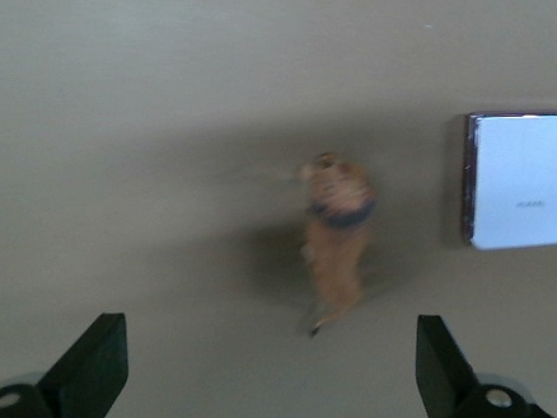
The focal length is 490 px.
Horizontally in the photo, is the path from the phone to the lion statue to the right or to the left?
Left.
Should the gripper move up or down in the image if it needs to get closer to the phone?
Up.
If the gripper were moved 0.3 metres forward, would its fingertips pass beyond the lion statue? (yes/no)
Yes.
